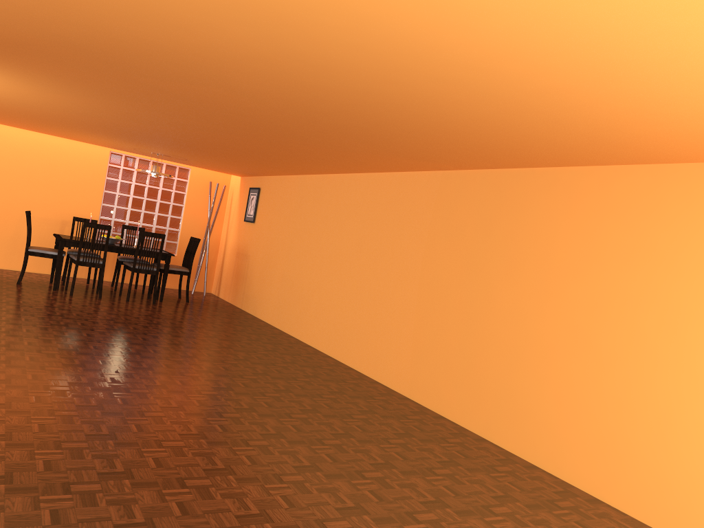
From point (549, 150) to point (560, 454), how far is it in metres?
1.64

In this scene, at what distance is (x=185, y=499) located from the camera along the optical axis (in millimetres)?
2284

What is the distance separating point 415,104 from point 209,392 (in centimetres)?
217

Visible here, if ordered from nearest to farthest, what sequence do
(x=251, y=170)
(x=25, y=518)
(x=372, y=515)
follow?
(x=25, y=518) → (x=372, y=515) → (x=251, y=170)

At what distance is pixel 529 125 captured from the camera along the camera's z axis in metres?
2.74

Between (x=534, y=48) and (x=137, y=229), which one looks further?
(x=137, y=229)

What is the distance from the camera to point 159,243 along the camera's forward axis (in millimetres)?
8482

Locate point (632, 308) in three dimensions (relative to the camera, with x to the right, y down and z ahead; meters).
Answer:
(1.41, 0.22, 3.07)

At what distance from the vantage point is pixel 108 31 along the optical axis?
2418mm

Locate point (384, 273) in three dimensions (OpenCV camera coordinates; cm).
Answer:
(27, 8, 505)

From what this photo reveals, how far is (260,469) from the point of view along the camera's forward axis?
2.69 meters

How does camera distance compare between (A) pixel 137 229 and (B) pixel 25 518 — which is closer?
(B) pixel 25 518

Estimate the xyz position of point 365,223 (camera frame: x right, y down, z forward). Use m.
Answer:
(0.12, -0.36, 5.42)

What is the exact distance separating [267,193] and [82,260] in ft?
7.42

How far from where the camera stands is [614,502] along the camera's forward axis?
3.01m

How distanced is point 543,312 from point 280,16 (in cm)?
237

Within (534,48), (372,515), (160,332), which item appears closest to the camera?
(534,48)

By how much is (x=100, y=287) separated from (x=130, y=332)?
175 centimetres

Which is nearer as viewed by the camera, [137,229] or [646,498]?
[646,498]

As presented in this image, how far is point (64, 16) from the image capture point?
2.33m

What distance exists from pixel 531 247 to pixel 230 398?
2043 millimetres

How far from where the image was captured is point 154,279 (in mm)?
7674

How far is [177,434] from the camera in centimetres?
294
